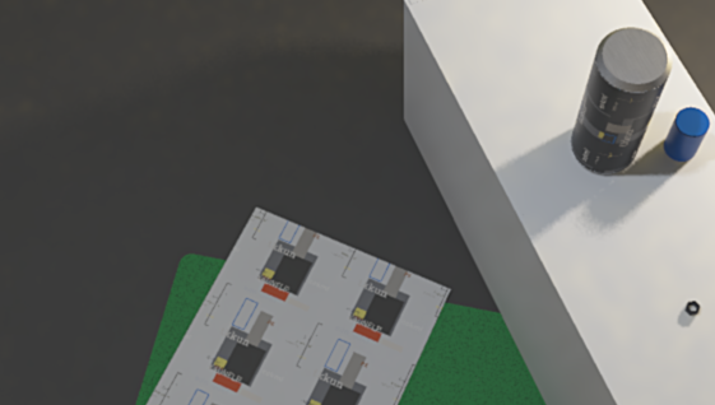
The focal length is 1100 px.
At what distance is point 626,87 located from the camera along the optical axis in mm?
750

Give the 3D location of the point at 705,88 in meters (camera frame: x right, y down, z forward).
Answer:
(0.362, -0.119, 1.141)

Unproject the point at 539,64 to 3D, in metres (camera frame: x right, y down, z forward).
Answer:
(0.151, -0.115, 0.913)

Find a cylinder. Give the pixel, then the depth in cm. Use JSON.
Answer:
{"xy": [686, 134], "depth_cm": 83.3}

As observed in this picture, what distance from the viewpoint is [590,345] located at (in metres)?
0.81

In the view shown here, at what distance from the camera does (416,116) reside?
42.34 inches

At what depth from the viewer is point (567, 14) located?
0.93 m

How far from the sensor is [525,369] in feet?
3.34

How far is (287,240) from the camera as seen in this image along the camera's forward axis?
1.08 metres

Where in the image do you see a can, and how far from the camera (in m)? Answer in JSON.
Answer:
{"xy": [620, 98], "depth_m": 0.762}

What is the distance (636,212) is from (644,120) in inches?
3.56

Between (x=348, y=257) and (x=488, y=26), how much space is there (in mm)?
275

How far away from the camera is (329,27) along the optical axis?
3.902ft

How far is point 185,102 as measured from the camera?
115.6 centimetres
